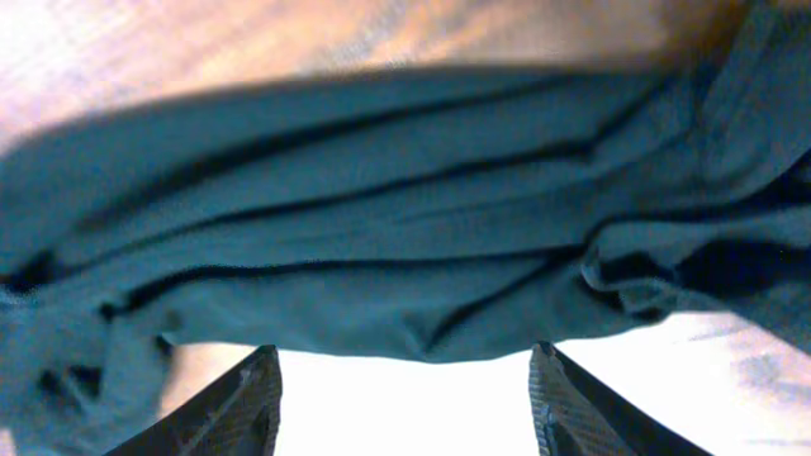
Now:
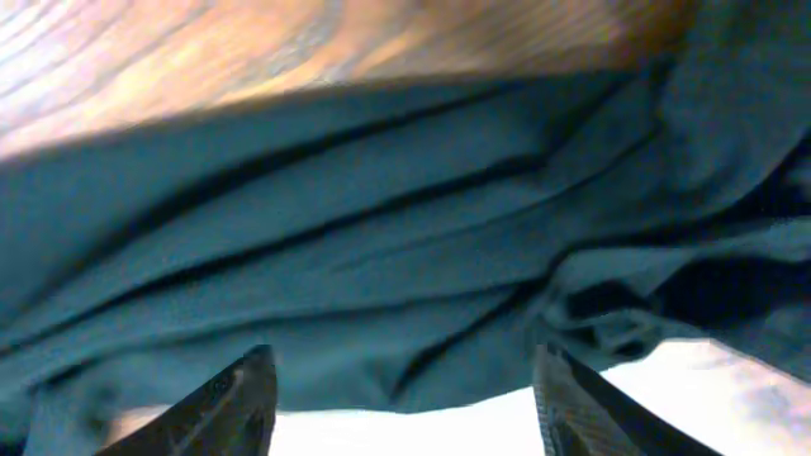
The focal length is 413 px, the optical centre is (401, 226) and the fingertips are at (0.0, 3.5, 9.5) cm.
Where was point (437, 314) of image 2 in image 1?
[481, 273]
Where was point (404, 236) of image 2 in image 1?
[462, 200]
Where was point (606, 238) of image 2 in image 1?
[640, 214]
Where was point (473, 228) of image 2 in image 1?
[525, 198]
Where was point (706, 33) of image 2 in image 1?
[747, 46]
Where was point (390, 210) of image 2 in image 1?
[451, 176]
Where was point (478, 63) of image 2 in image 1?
[541, 55]
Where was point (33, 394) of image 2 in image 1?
[108, 318]
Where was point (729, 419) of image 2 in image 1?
[724, 384]
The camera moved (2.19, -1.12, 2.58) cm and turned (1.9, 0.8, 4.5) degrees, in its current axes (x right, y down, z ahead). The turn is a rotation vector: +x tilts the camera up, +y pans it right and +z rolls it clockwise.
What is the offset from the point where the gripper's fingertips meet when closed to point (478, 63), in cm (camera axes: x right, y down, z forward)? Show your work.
In image 1: (541, 55)
Lens distortion: small
Without the rotation = (541, 55) rotated by (-1.9, -0.8, -4.5) degrees = (520, 62)
Shift in x = 520 - 478 = 42 px
Pixels from centre = 520 - 401 = 119 px
Depth = (focal length * move right - pixels from centre * move ahead) / shift = (413 * 2.19 - 119 * 2.58) / 42 = (904.47 - 307.02) / 42 = 597.45 / 42 = 14.2 cm
Right of the camera = (x - centre x) * depth / focal length = (478 - 401) * 14.2 / 413 = 2.6 cm
Down from the camera = (y - centre y) * depth / focal length = (63 - 226) * 14.2 / 413 = -5.6 cm
Offset = (right, down, depth) - fingertips = (2.6, -5.6, 14.2) - (0.0, 3.5, 9.5) = (2.6, -9.1, 4.7) cm
If I closed now, would that point be between the fingertips? no
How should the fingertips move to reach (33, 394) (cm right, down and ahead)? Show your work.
In image 1: (108, 318)
Lens distortion: small
Without the rotation = (108, 318) rotated by (-1.9, -0.8, -4.5) degrees = (105, 357)
Shift in x = 105 - 33 = 72 px
Pixels from centre = 105 - 401 = -296 px
Depth = (focal length * move right - pixels from centre * move ahead) / shift = (413 * 2.19 - (-296) * 2.58) / 72 = (904.47 - (-763.68)) / 72 = 1668.15 / 72 = 23.2 cm
Right of the camera ~ -20.9 cm
Down from the camera ~ 9.6 cm
Offset = (right, down, depth) - fingertips = (-20.9, 9.6, 23.2) - (0.0, 3.5, 9.5) = (-20.9, 6.1, 13.7) cm
If I closed now, would that point be between the fingertips? no
